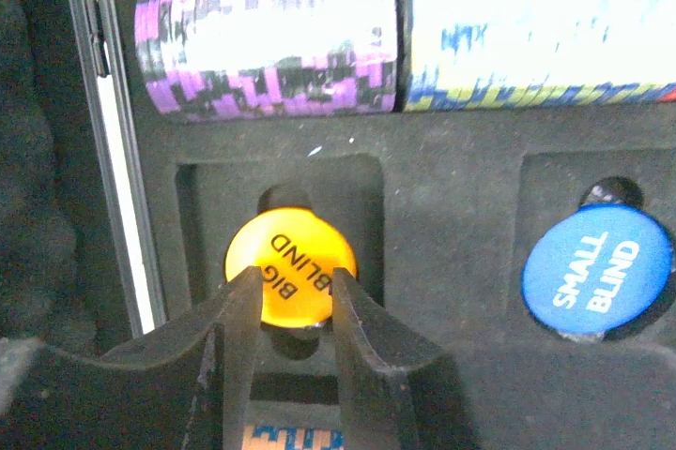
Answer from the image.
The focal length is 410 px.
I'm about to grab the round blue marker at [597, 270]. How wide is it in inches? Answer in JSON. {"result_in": 1.9}
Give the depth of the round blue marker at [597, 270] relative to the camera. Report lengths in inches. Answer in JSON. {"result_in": 5.4}
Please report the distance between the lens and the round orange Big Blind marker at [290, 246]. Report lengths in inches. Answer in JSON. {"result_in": 5.8}
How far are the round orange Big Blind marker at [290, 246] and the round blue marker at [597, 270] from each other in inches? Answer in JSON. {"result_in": 4.2}
